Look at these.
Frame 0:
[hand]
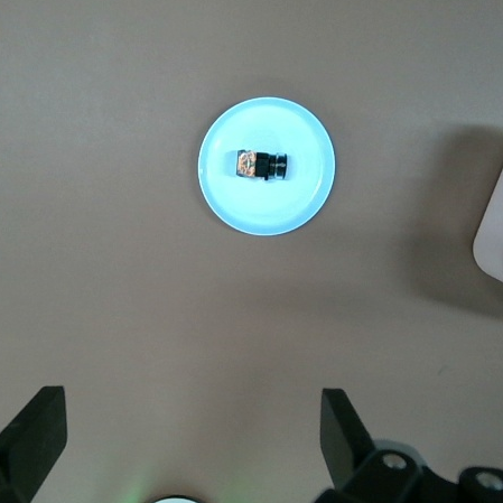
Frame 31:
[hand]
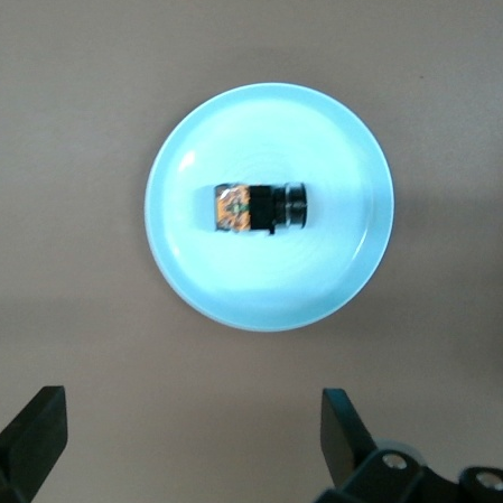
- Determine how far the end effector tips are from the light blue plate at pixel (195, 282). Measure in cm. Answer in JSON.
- {"estimate_cm": 18.3}
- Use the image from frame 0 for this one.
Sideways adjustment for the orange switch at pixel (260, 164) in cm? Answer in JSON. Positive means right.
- {"right_cm": 6.2}
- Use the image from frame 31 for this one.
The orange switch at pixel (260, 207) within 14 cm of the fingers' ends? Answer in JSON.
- {"estimate": false}
